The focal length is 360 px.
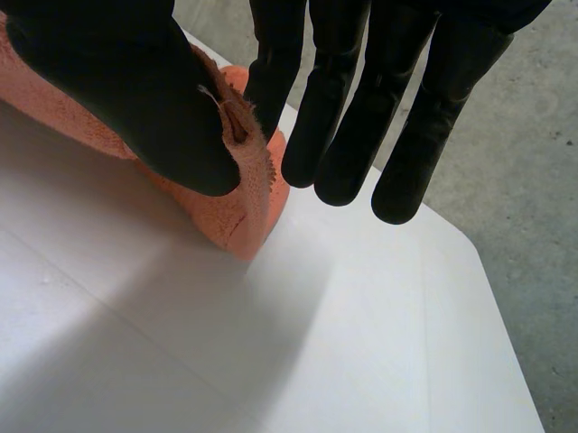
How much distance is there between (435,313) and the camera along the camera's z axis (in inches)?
13.33

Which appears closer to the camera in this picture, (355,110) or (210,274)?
(355,110)

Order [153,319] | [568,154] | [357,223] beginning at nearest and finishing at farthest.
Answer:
[153,319]
[357,223]
[568,154]

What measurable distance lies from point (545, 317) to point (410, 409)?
59.4cm

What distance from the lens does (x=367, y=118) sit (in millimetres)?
127

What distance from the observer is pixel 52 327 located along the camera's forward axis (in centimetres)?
14.9

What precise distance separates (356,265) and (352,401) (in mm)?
132

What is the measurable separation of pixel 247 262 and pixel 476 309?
300mm

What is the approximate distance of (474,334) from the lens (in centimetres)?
35.6

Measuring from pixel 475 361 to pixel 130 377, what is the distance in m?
0.297

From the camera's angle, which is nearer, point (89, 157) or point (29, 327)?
point (29, 327)

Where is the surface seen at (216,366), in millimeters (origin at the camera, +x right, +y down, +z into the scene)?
(-35, 76, 177)

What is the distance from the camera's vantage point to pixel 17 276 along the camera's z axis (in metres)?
0.157

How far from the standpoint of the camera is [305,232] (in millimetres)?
316

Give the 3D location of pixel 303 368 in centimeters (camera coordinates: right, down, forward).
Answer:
(1.0, 9.0, 20.5)

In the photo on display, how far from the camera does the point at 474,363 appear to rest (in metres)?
0.315

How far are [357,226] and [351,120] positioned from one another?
0.864 ft

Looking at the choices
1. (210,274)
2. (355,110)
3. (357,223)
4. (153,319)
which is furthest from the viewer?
(357,223)

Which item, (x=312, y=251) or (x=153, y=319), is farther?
(x=312, y=251)

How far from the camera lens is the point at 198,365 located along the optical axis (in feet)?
0.564

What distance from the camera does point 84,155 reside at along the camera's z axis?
23.8cm

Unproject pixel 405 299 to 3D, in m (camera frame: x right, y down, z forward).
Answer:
(0.109, 0.078, 0.324)

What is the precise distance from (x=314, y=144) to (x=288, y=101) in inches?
21.31
